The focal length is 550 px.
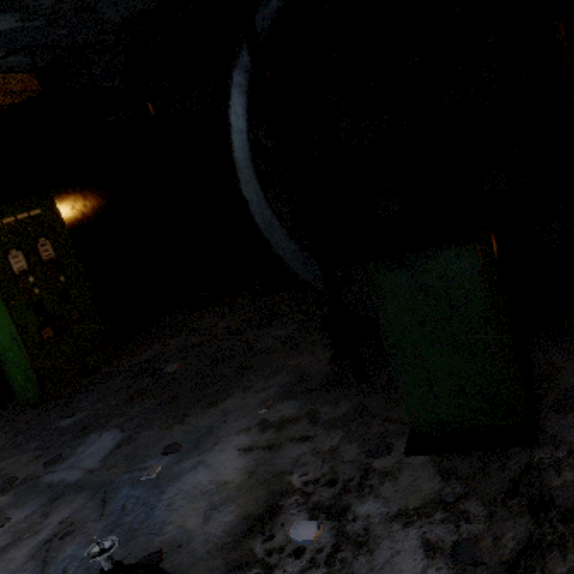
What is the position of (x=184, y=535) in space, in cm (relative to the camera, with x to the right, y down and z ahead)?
(-64, 158, 384)

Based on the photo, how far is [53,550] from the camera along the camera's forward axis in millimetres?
4234

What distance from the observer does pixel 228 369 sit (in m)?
6.33

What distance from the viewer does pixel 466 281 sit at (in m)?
3.18

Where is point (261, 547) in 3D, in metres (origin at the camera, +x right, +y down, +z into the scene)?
(-0.12, 1.51, 3.45)

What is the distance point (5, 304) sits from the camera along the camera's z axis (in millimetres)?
6992

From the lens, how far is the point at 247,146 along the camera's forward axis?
16.5 ft

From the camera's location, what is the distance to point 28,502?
5050 mm

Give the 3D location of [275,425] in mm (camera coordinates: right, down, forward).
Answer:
(-68, 1127, 4755)

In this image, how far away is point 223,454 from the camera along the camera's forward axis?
15.1ft

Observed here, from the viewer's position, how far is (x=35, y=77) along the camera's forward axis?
1958 centimetres

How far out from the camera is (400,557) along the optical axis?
9.74 feet

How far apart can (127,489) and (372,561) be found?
236 centimetres
